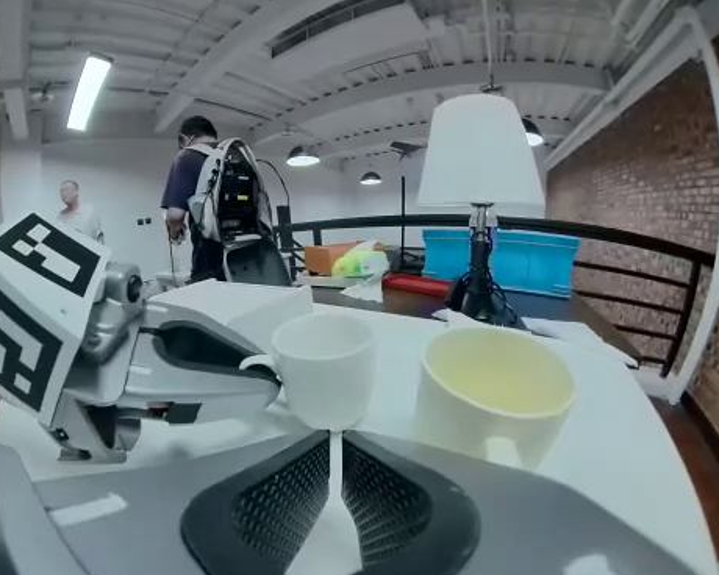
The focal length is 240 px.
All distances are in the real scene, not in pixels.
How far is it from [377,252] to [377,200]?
5.372 meters

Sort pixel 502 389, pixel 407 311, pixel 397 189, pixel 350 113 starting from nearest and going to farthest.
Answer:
1. pixel 502 389
2. pixel 407 311
3. pixel 350 113
4. pixel 397 189

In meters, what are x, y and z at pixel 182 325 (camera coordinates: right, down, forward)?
(-0.127, 0.025, 0.140)

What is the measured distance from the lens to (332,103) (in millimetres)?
3189

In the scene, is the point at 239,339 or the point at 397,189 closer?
the point at 239,339

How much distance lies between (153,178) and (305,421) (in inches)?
169.91

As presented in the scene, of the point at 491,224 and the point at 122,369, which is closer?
the point at 122,369

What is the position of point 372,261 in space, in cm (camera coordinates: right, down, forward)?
(3.4, -6.6, 60.1)

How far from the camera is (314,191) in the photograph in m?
5.327

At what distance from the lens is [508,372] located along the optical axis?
141 millimetres

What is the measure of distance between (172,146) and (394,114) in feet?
12.417

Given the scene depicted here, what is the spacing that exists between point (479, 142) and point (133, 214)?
13.490ft

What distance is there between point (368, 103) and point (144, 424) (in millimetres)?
4065

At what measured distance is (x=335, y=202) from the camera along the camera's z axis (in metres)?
5.601

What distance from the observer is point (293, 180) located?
15.772 feet

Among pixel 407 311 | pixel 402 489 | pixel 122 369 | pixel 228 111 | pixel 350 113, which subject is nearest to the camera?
pixel 402 489

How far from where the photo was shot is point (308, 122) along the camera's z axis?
11.462ft

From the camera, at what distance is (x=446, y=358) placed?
0.145 metres

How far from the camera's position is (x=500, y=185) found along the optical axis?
0.984 feet

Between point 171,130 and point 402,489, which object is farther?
point 171,130

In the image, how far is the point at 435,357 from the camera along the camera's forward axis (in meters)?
0.137

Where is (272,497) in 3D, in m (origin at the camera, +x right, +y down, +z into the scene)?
(-0.026, 0.065, 0.053)

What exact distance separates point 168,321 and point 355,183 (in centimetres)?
609.5
